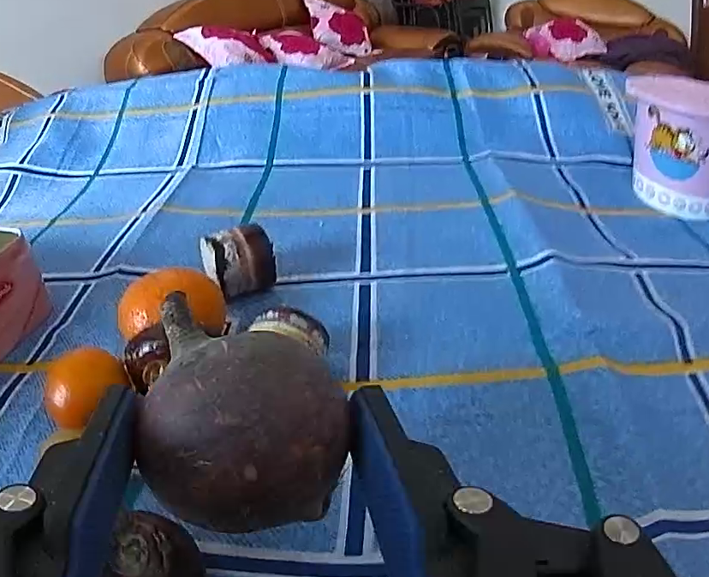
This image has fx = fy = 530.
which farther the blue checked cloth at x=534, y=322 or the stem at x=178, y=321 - The blue checked cloth
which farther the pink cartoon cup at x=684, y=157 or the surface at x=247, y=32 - The surface at x=247, y=32
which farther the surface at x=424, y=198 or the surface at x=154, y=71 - The surface at x=154, y=71
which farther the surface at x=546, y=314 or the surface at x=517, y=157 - The surface at x=517, y=157
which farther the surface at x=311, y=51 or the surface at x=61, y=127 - The surface at x=311, y=51
